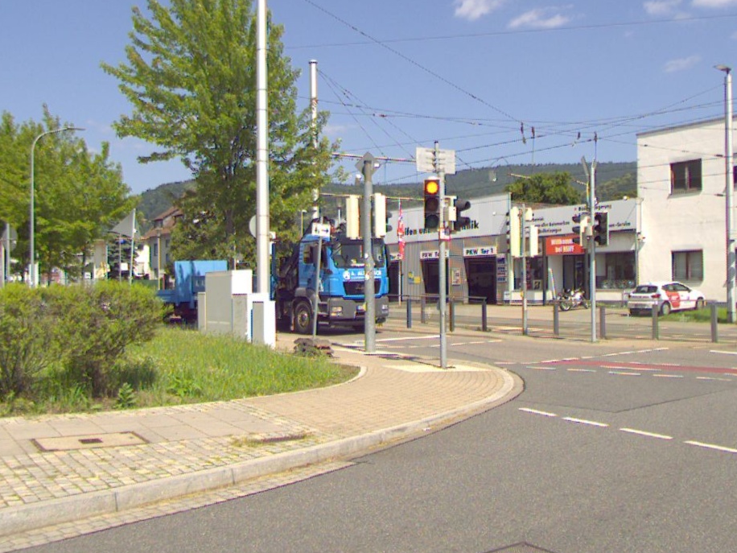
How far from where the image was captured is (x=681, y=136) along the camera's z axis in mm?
40663

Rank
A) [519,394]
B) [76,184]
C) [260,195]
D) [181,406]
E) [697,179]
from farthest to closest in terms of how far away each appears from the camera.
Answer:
[697,179] > [76,184] > [260,195] > [519,394] > [181,406]

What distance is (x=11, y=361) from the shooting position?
8.31 metres

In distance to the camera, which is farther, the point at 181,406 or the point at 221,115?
the point at 221,115

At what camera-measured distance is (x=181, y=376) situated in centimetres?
948

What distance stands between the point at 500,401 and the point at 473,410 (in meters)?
0.80

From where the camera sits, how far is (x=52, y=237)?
136 ft

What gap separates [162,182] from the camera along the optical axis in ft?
84.5

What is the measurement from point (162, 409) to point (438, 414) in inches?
115

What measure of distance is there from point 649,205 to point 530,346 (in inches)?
1061

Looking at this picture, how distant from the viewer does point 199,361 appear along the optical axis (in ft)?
34.4

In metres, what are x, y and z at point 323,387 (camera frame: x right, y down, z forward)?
(-0.58, 1.32, 9.83)

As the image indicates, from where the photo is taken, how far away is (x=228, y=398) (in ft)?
28.7

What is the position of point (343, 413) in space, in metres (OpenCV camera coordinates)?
(-0.27, 1.36, 8.17)

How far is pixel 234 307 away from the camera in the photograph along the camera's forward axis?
1683cm

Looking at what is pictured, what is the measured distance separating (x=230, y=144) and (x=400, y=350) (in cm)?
1006

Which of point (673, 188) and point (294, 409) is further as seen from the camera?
point (673, 188)

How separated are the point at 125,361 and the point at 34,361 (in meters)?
1.69

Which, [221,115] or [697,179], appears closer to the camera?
[221,115]

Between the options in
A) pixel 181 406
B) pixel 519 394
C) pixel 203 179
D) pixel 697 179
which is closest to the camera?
pixel 181 406

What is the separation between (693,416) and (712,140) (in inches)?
1327

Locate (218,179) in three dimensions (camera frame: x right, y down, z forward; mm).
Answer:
(-4663, -2852, 24062)

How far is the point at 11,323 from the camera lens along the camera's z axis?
8370 millimetres
